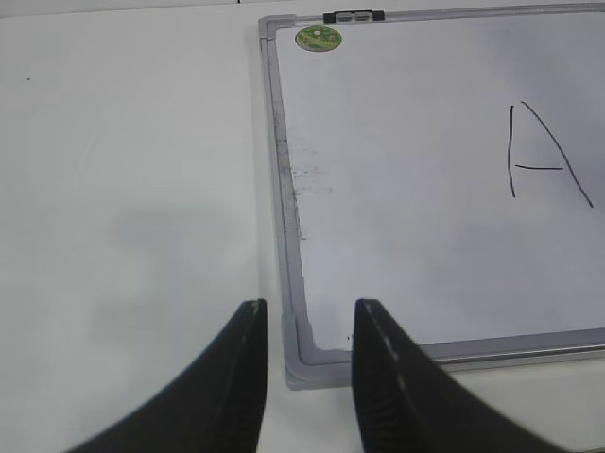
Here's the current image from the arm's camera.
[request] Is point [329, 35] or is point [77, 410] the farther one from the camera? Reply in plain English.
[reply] Point [329, 35], it's more distant.
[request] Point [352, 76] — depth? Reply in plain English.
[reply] Looks like 50.4 cm.
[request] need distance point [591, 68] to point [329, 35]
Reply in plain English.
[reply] 29.2 cm
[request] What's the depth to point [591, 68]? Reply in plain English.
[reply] It's about 51.4 cm away.
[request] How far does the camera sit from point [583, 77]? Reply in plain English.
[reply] 50.3 cm.
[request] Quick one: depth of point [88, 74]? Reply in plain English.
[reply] About 51.4 cm from the camera.
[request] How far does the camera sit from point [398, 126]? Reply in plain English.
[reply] Its depth is about 45.3 cm.
